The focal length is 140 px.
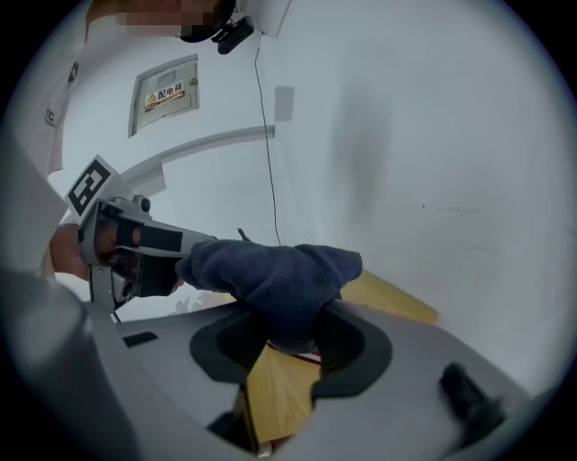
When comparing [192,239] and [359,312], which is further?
[192,239]

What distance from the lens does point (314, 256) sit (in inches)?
3.78

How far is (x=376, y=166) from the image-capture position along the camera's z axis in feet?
1.093

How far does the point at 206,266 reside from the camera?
8.6cm

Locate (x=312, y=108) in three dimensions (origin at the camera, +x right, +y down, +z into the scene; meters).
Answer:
(0.103, -0.542, 0.482)

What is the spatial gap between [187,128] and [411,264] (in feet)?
3.573

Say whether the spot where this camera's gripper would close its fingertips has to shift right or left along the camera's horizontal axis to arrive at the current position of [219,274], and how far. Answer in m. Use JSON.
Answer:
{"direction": "left", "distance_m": 0.041}

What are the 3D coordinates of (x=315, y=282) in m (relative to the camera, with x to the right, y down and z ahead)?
(0.018, 0.035, 0.087)

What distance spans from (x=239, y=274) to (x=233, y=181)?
0.737 m

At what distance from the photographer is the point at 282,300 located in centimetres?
7.8

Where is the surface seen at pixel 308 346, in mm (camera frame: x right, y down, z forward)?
(15, 91, 87)

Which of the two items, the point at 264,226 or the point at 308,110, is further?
the point at 264,226

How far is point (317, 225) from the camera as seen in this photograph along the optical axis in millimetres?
798

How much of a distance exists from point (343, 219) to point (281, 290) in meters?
0.538

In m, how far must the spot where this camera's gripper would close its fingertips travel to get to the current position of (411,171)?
0.379

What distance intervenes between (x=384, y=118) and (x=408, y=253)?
369 millimetres

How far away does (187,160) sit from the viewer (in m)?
0.591

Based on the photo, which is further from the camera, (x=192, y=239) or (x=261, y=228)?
(x=261, y=228)

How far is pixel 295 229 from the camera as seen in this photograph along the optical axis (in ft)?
2.825

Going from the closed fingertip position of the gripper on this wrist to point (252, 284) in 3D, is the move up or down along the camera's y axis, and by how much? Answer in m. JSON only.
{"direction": "up", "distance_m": 0.018}

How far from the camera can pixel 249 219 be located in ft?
2.508

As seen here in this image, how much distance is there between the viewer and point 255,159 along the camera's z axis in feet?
2.340

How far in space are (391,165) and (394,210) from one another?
0.123m

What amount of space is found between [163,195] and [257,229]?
0.641 meters

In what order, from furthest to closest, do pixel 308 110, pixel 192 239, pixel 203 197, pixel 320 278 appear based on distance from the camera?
pixel 203 197, pixel 308 110, pixel 192 239, pixel 320 278

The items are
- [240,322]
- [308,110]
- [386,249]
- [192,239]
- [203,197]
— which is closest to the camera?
[240,322]

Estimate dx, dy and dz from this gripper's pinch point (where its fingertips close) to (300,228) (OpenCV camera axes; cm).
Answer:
(7.6, -6.3, 70.8)
